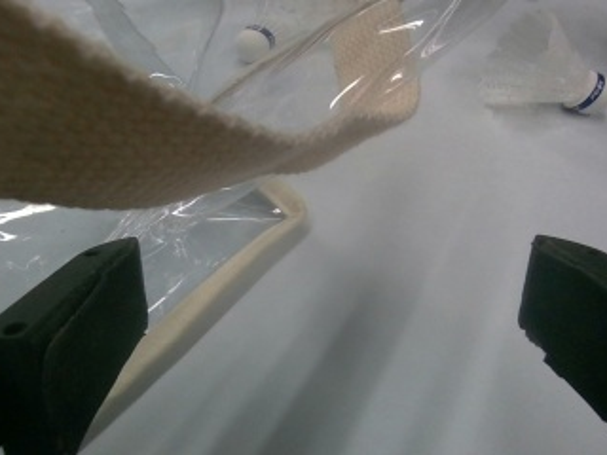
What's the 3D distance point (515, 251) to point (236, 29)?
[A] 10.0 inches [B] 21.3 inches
A
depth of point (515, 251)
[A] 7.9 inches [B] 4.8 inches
A
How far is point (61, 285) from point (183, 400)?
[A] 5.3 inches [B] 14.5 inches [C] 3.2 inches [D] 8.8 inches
C
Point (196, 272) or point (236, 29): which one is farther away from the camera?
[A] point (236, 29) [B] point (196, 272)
A
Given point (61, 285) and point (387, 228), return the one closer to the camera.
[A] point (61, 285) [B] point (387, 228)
A
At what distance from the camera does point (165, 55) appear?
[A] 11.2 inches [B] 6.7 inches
A
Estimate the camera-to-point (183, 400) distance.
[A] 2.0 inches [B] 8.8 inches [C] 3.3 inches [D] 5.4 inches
D
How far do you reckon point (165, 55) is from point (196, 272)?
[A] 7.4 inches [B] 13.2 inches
A
